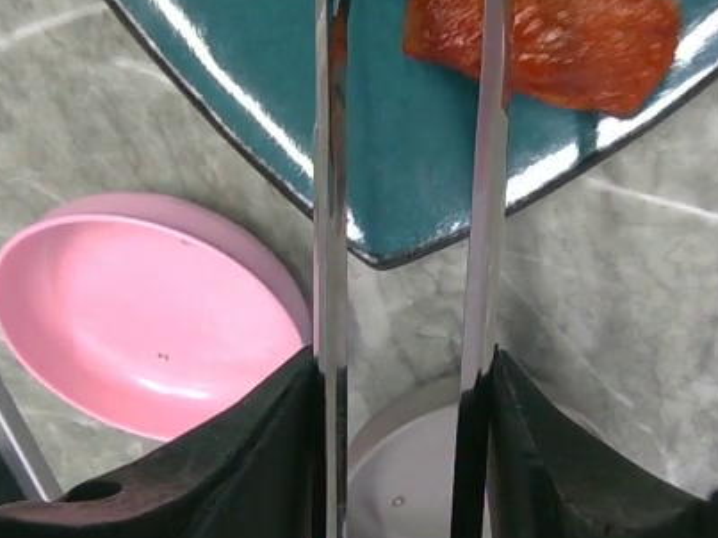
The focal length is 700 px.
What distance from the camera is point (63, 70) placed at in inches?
9.70

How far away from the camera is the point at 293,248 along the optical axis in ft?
0.857

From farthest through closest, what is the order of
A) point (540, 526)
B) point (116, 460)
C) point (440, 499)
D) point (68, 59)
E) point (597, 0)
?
1. point (116, 460)
2. point (440, 499)
3. point (68, 59)
4. point (597, 0)
5. point (540, 526)

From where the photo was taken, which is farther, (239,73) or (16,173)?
(16,173)

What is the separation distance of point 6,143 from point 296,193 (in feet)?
0.374

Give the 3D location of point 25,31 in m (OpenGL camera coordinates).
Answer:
(-0.109, 0.079, -0.242)

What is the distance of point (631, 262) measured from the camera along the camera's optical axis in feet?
0.783

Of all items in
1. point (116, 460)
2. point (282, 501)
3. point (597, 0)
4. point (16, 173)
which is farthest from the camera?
point (116, 460)

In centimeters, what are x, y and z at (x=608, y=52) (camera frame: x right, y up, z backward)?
(6.7, 5.8, -18.2)

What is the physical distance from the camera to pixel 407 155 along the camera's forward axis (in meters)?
0.218

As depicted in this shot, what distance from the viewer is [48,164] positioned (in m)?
0.265

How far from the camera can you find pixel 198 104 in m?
0.222

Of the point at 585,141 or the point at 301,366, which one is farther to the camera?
the point at 585,141

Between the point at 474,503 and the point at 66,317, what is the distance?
0.673 feet

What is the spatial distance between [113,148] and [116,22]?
4.4 cm

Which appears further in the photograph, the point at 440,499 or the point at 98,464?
the point at 98,464

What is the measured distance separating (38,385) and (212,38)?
18.5cm

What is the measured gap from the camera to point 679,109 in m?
0.212

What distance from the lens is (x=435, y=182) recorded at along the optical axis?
0.219m

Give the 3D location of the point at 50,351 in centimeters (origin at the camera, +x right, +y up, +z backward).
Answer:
(-11.7, -3.2, -27.9)

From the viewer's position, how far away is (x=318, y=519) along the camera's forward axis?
0.434 ft

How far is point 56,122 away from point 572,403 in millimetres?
216

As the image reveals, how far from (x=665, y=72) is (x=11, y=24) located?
0.681 ft
